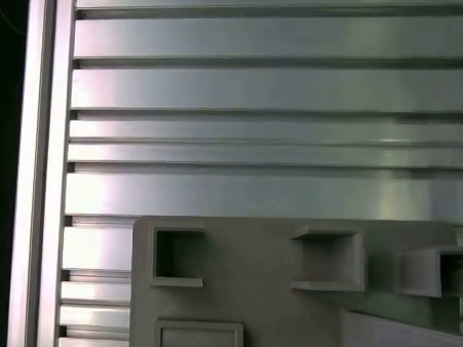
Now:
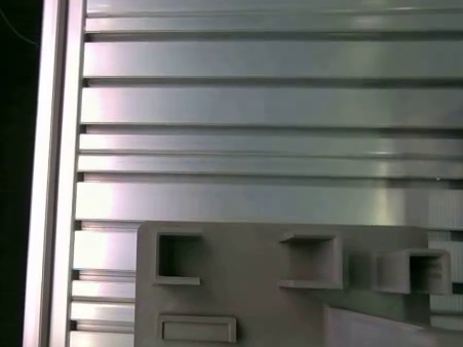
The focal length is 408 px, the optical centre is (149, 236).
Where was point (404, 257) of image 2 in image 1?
[434, 255]
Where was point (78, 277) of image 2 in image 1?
[68, 278]
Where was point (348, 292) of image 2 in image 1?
[368, 294]
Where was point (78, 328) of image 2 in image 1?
[68, 333]
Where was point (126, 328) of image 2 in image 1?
[121, 334]
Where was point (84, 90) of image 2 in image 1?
[75, 72]
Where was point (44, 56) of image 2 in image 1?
[31, 36]
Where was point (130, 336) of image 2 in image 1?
[125, 343]
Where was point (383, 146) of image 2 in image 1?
[405, 132]
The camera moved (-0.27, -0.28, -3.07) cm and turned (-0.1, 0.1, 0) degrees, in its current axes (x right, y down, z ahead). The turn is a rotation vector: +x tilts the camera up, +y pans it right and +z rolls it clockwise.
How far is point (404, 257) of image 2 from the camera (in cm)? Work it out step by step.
In image 1: (434, 255)
Lens distortion: too large to triangulate
Estimated depth ≈ 26.1 cm
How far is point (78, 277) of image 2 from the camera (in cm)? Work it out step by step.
In image 1: (68, 278)
Lens distortion: small
Without the rotation = (68, 278) rotated by (0.1, -0.1, 0) degrees = (67, 277)
Disparity in x = 67 - 78 = -11 px
Pixels from centre = 67 - 149 = -82 px
Depth = (focal length * move right - pixels from centre * move ahead) / disparity = (408 * (-0.27) - (-82) * (-3.07)) / (-11) = (-110.16 - 251.74) / (-11) = -361.9 / (-11) = 32.9 cm
